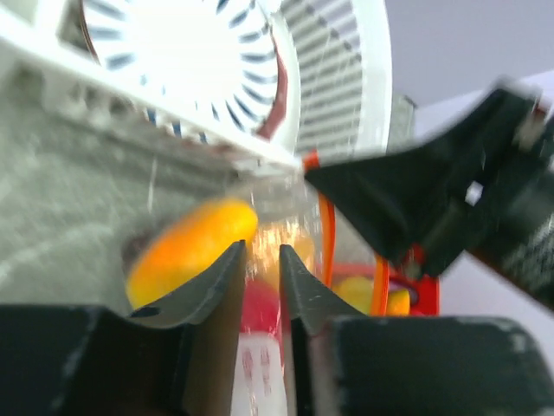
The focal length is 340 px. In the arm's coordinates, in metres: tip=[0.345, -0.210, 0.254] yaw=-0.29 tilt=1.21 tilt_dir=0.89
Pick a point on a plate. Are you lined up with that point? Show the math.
Plate: at (204, 54)
Going straight down, the gripper lands at: (91, 256)
Offset right in the image: about 0.064 m
Offset up in the image: about 0.203 m
Image right, in the arm's axes = (cos(yaw), sin(yaw)) = (cos(-0.29), sin(-0.29)) = (0.958, -0.286)
Image up, in the arm's axes = (-sin(yaw), cos(yaw)) = (0.286, 0.958)
Move = offset right * image right + offset up * image up = 0.064 * (0.958, -0.286) + 0.203 * (0.286, 0.958) = (0.119, 0.176) m
New position = tip + move = (0.345, -0.210) + (0.119, 0.176) = (0.464, -0.034) m
Distance to move = sqrt(0.119^2 + 0.176^2) = 0.212 m
Lined up (within 0.02 m)? 0.212 >= 0.02, so no
